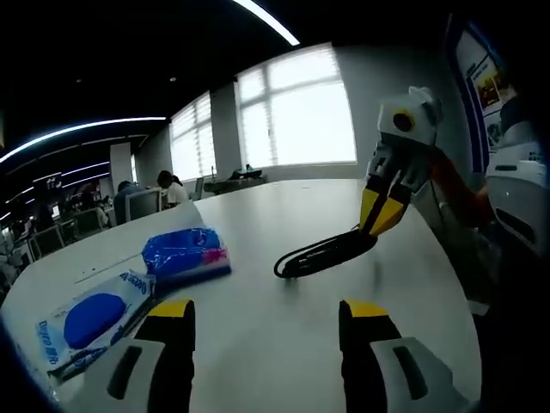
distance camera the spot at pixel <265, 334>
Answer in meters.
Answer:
Roughly 0.139 meters
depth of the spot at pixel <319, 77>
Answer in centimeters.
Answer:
Roughly 185.9 centimeters
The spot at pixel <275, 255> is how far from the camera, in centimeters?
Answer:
Roughly 29.1 centimeters
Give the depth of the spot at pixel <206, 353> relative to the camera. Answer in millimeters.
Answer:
Roughly 117 millimeters
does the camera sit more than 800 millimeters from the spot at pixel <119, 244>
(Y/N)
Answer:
N
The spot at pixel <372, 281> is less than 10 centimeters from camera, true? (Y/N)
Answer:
N
